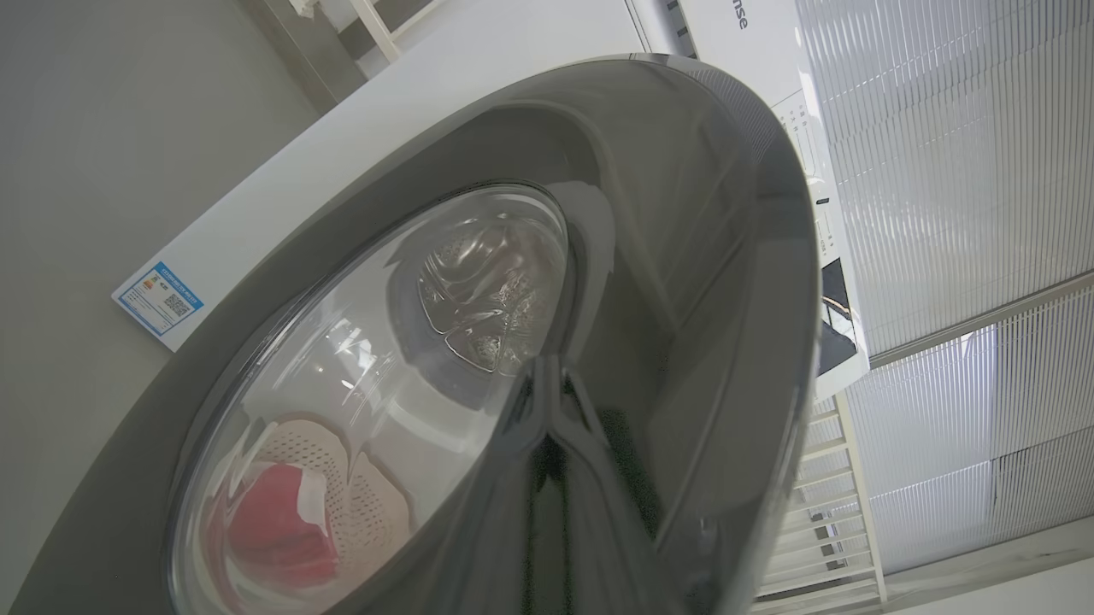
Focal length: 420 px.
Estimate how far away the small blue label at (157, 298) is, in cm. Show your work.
Real size ≈ 6.8 cm
Edge pixels: (139, 279), (180, 321)
Size in the image = √((180 - 139)² + (321 - 279)²) = 59 px
Depth = focal length × real size / size in the image = 420 × 6.8 / 59 = 48.4 cm
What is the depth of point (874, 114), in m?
1.404
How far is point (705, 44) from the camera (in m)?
0.364
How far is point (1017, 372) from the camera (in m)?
1.802
